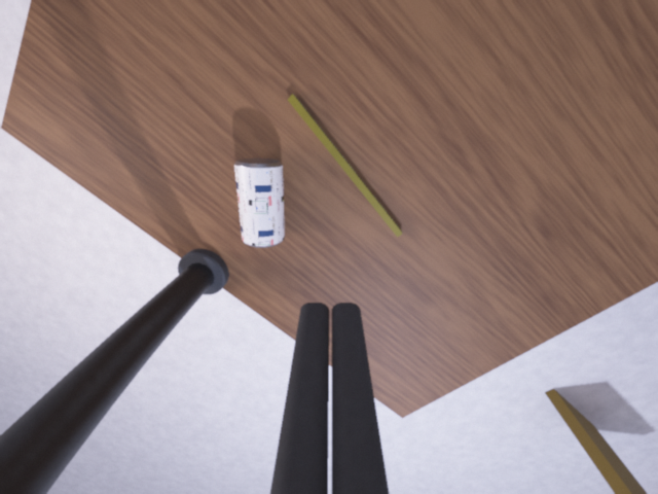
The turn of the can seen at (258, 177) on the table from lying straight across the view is 87°.
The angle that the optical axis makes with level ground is 64°.
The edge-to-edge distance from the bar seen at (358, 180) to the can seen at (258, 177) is 0.062 m.
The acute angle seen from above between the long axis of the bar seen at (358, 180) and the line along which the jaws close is 49°.
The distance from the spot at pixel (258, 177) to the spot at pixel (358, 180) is 0.143 m.
